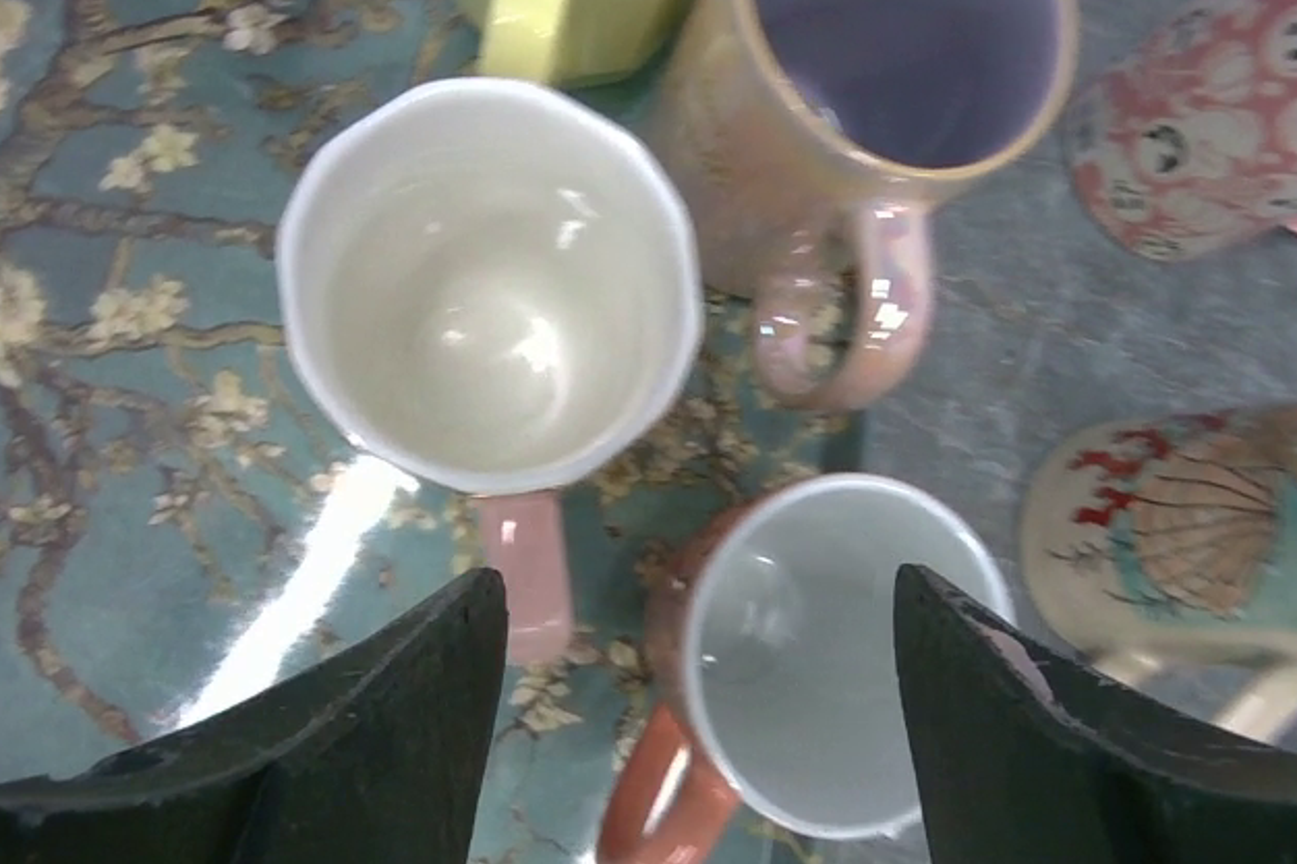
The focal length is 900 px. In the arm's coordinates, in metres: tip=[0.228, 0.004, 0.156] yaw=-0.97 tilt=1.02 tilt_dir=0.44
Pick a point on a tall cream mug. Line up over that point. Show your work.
Tall cream mug: at (490, 268)
Going straight down, the gripper lands at: (587, 585)
Offset right in the image ≈ -0.034 m
Offset up in the image ≈ 0.071 m
Image right, in the arm's axes = (cos(yaw), sin(yaw)) = (cos(-0.97), sin(-0.97)) = (0.565, -0.825)
Image up, in the arm's axes = (-sin(yaw), cos(yaw)) = (0.825, 0.565)
Move = offset right · image right + offset up · image up = -0.034 · (0.565, -0.825) + 0.071 · (0.825, 0.565) = (0.039, 0.068) m
Goal = tip + move = (0.228, 0.004) + (0.039, 0.068) = (0.267, 0.072) m
Length of the move = √(0.039² + 0.068²) = 0.078 m
Lined up already (within 0.02 m)? 0.078 ≥ 0.02, so no
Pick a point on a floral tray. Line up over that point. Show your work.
Floral tray: at (110, 535)
Going straight down, the gripper lands at: (587, 585)
Offset right in the image ≈ -0.137 m
Offset up in the image ≈ 0.015 m
Image right, in the arm's axes = (cos(yaw), sin(yaw)) = (cos(-0.97), sin(-0.97)) = (0.565, -0.825)
Image up, in the arm's axes = (-sin(yaw), cos(yaw)) = (0.825, 0.565)
Move = offset right · image right + offset up · image up = -0.137 · (0.565, -0.825) + 0.015 · (0.825, 0.565) = (-0.065, 0.121) m
Goal = tip + move = (0.228, 0.004) + (-0.065, 0.121) = (0.163, 0.125) m
Length of the move = √((-0.065)² + 0.121²) = 0.137 m
Lined up already (within 0.02 m)? 0.137 ≥ 0.02, so no
